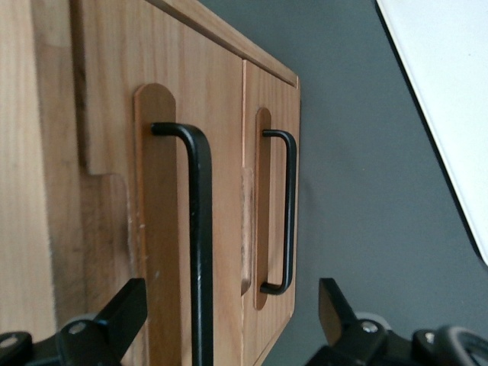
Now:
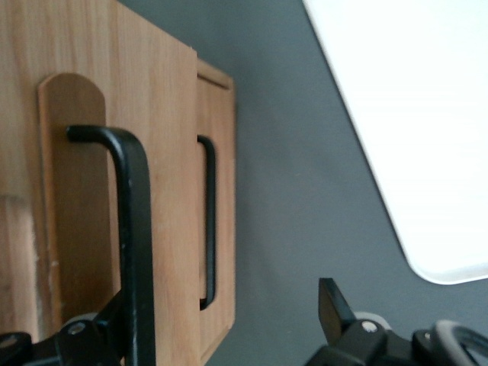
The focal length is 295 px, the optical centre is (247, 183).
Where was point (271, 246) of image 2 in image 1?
[333, 239]
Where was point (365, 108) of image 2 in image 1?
[438, 103]
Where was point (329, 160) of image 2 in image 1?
[396, 155]
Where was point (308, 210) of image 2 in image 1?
[373, 204]
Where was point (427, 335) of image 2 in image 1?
on the gripper
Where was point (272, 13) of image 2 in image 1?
[340, 11]
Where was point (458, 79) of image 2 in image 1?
out of view
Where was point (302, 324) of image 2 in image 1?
hidden
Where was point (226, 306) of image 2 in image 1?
[289, 294]
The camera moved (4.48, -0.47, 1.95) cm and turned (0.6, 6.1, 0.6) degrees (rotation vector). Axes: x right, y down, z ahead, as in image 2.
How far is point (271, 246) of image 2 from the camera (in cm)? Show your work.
Match in image 1: (333, 239)
Lens distortion: small
Without the rotation = (333, 239) rotated by (-0.6, -6.1, -0.6) degrees = (301, 240)
Shift in x = 301 - 271 = 30 px
Pixels from centre = 301 - 247 = 54 px
Depth = (focal length * move right - pixels from centre * move ahead) / shift = (295 * 4.48 - 54 * 1.95) / 30 = (1321.6 - 105.3) / 30 = 1216.3 / 30 = 40.5 cm
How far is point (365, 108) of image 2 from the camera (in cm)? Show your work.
Match in image 1: (438, 103)
Lens distortion: small
Without the rotation = (438, 103) rotated by (-0.6, -6.1, -0.6) degrees = (395, 109)
Shift in x = 395 - 365 = 30 px
Pixels from centre = 395 - 247 = 148 px
Depth = (focal length * move right - pixels from centre * move ahead) / shift = (295 * 4.48 - 148 * 1.95) / 30 = (1321.6 - 288.6) / 30 = 1033 / 30 = 34.4 cm
